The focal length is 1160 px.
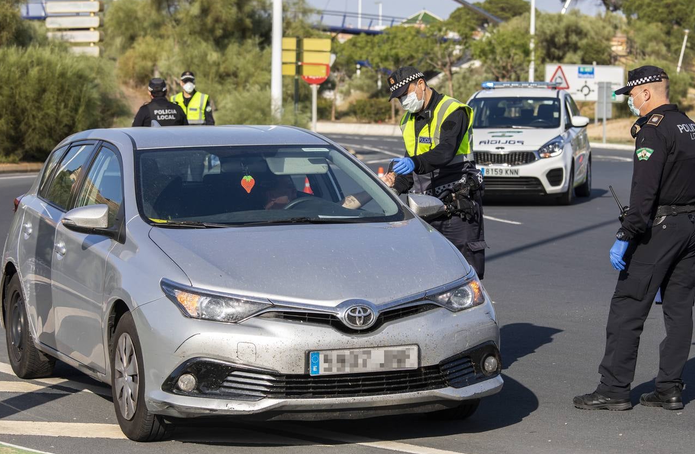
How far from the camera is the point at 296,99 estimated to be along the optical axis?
30.2 meters

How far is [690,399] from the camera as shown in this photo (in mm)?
6589

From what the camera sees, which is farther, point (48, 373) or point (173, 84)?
point (173, 84)

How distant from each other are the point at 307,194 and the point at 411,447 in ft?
5.41

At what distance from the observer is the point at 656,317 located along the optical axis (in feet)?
30.7

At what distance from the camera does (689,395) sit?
6.70 m

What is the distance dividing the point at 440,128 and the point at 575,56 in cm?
6852

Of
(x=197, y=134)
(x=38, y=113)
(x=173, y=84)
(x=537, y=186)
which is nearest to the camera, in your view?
(x=197, y=134)

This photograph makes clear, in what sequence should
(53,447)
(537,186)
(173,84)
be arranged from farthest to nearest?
(173,84), (537,186), (53,447)

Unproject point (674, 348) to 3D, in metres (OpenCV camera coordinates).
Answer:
(1.80, 0.67, 6.41)

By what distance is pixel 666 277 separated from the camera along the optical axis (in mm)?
6396

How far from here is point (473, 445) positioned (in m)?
5.54

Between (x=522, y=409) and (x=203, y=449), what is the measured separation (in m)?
1.83

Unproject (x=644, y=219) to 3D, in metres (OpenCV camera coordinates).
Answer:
(1.55, -0.04, 6.06)

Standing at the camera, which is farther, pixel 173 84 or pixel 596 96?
pixel 596 96

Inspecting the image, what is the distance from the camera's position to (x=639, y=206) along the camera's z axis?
606 centimetres

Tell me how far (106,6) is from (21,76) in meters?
30.7

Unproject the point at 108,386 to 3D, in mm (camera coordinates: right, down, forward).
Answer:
(-1409, 938, 6872)

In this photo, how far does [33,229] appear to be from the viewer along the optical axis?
704 centimetres

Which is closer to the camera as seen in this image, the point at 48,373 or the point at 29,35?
the point at 48,373

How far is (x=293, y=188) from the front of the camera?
21.0 feet

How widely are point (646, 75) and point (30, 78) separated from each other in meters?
23.1

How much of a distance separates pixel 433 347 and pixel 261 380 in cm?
80
